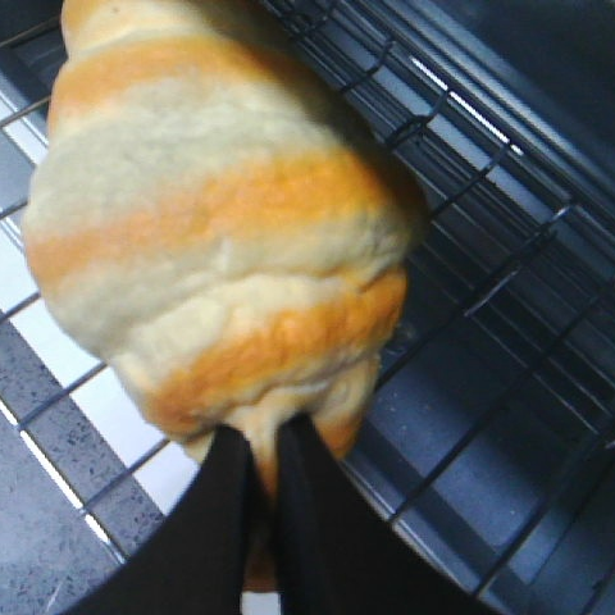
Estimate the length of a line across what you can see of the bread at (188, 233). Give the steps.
Real size ≈ 7.3 cm
Endpoints: (30, 203), (404, 274)
Size in the image = √((404 - 30)² + (274 - 203)²) = 381 px
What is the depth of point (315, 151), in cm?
11.6
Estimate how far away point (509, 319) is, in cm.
23.8
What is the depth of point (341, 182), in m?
0.115
